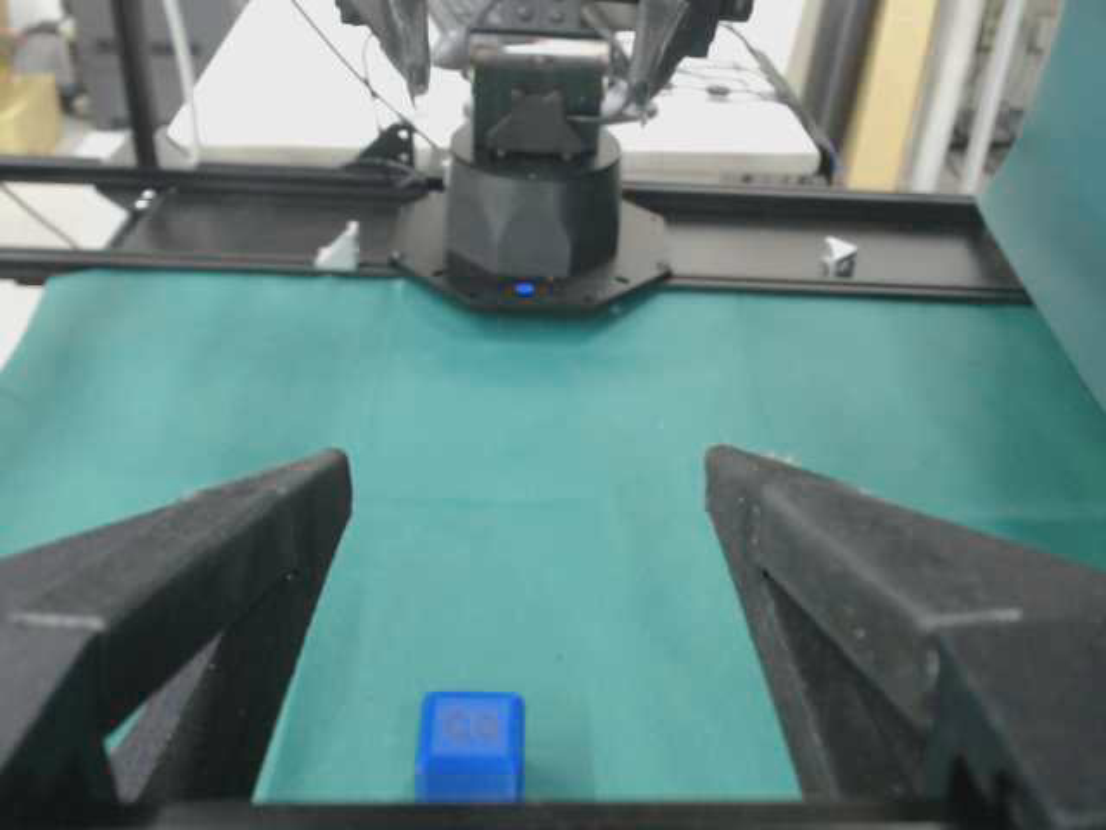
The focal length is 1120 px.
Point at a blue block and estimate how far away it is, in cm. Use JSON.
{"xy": [474, 730], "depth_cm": 41.4}
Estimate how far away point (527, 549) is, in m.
0.556
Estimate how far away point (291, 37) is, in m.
1.209
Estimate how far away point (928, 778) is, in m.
0.097
